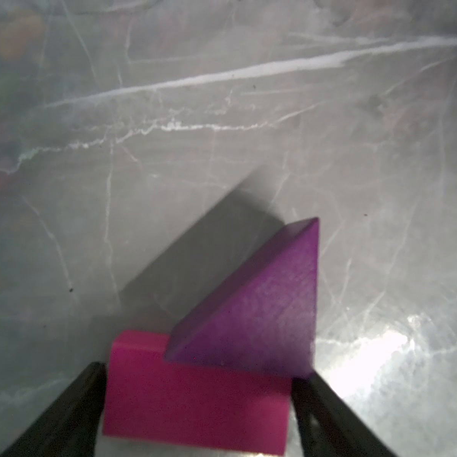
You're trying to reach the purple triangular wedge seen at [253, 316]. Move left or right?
Right.
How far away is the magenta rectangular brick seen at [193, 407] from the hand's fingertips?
1.4 cm.
